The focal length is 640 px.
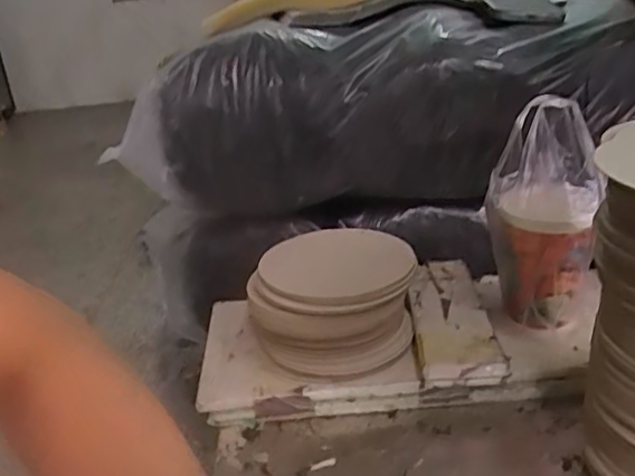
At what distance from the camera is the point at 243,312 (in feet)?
2.190

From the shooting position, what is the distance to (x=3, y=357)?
289 mm

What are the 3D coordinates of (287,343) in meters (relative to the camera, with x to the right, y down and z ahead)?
(-0.026, 0.093, 0.567)

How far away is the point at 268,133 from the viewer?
0.631m

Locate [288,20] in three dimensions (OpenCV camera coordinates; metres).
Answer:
(-0.031, -0.233, 0.690)

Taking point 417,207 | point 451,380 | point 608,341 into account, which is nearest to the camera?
point 608,341

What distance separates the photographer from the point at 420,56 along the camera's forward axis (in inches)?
23.00

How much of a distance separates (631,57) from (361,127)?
25.0 cm

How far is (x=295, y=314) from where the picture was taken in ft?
1.810

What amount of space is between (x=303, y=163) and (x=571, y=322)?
0.971 feet

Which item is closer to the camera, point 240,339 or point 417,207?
point 240,339

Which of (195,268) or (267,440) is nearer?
(267,440)

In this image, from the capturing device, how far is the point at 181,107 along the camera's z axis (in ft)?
2.126

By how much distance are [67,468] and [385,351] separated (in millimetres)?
334

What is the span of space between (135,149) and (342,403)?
12.40 inches

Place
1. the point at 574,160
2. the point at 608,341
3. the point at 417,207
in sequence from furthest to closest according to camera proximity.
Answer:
1. the point at 417,207
2. the point at 574,160
3. the point at 608,341

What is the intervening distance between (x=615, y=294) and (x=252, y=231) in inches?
16.46

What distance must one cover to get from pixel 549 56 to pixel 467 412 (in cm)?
32.1

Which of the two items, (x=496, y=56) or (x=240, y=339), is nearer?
(x=496, y=56)

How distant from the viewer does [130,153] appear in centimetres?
62.9

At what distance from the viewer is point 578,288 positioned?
1.898 ft

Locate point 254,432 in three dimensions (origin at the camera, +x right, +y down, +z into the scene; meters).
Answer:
(-0.054, 0.167, 0.550)

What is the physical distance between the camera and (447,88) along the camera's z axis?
595 mm
